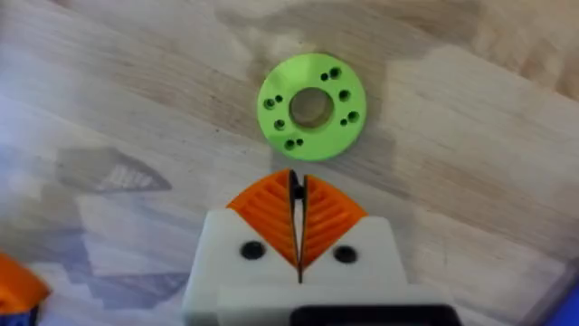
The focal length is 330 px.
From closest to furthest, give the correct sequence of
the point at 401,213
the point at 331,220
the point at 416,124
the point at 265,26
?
the point at 331,220 → the point at 265,26 → the point at 416,124 → the point at 401,213

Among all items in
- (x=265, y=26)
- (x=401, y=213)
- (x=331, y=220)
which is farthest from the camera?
(x=401, y=213)

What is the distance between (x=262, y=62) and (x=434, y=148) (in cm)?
17.1

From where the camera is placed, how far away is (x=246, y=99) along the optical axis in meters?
0.284

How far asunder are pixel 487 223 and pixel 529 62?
15.2cm

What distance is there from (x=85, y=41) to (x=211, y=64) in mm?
103

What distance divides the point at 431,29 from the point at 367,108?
0.079 metres

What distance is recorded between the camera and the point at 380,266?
132mm

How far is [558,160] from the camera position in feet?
0.993

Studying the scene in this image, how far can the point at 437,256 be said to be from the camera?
0.339 meters

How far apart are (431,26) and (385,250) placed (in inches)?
8.01

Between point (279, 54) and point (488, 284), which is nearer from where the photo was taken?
point (279, 54)

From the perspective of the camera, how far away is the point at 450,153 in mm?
301

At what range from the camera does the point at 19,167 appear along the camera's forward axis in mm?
307

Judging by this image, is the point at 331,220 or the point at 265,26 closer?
the point at 331,220

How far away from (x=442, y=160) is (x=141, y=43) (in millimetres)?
280

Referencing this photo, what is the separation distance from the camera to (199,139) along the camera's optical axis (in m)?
0.297

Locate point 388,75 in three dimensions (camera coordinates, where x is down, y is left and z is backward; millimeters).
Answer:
(-69, -80, -277)

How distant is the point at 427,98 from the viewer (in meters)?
0.284

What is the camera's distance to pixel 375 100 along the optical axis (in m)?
0.285

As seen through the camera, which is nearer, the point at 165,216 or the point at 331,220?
the point at 331,220

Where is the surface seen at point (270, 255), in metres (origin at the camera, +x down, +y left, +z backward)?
(0.041, 0.009, -0.137)

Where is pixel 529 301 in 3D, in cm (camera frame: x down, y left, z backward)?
(15.5, -25.5, -35.7)
